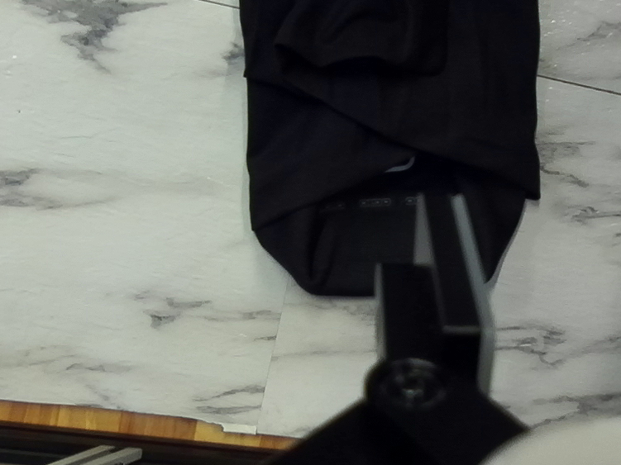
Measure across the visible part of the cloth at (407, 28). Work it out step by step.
Actual span ≈ 18.7 cm
Edge pixels: (242, 28), (537, 28)
Apparent span = 537 − 242 = 295 px
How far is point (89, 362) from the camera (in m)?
0.56
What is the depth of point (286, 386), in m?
0.59
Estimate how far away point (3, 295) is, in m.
0.54
